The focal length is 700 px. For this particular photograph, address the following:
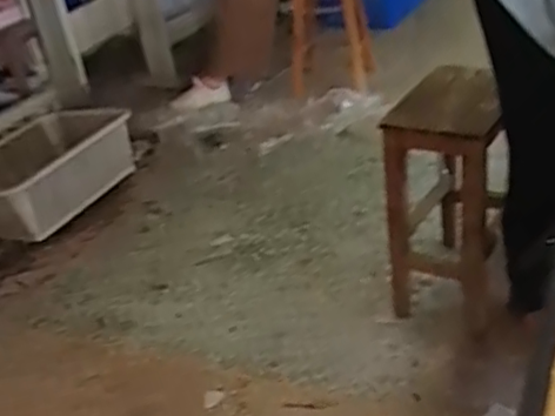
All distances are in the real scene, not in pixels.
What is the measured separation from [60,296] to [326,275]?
818mm

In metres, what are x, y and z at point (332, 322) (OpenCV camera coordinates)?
(0.138, 0.289, 1.774)

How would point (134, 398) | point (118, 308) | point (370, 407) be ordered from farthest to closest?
1. point (118, 308)
2. point (134, 398)
3. point (370, 407)

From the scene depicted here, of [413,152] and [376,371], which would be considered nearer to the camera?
[413,152]

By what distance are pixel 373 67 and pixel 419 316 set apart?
1.429 m

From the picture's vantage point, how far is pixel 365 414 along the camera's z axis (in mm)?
1469

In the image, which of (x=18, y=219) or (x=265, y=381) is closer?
(x=265, y=381)

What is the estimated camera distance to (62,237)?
88.80 inches

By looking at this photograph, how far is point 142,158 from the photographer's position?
2.608m

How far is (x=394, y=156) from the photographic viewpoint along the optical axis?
1397mm

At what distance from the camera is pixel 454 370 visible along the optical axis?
1.537 meters

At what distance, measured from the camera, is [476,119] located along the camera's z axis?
4.520ft

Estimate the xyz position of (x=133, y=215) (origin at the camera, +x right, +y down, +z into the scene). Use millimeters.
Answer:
(-470, 25, 2331)

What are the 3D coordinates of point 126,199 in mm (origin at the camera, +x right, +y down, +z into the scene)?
(-486, -28, 2297)

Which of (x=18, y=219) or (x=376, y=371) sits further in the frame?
(x=18, y=219)

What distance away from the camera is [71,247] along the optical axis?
7.228ft

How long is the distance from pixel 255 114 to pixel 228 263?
0.913 meters

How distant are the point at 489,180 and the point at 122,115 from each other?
1462 mm

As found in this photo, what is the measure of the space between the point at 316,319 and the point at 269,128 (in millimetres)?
1118

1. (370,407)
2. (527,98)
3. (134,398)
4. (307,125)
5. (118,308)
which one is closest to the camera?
(527,98)

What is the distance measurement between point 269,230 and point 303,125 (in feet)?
2.035

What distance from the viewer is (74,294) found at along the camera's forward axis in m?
2.173

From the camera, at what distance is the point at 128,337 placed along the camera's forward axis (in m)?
1.849
